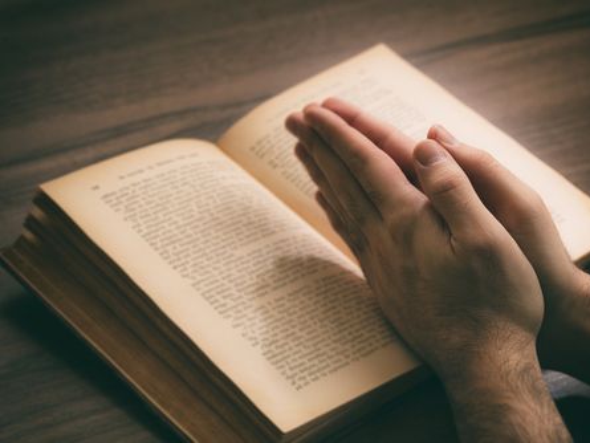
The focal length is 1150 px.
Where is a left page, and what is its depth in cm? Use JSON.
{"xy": [239, 276], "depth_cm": 54.9}
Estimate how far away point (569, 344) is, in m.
0.544
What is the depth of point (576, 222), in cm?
58.8
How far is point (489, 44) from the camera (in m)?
0.753
